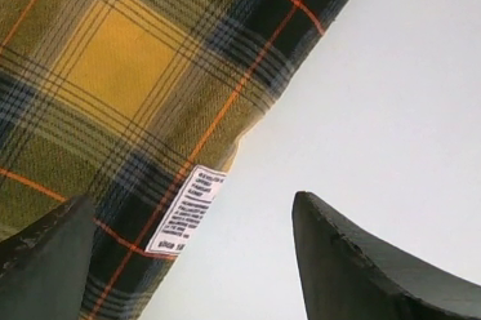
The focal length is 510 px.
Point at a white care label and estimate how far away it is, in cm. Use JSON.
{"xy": [187, 210], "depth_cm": 24.8}
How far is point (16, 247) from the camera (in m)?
0.104
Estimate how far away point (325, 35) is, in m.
0.261
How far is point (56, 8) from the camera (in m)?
0.215
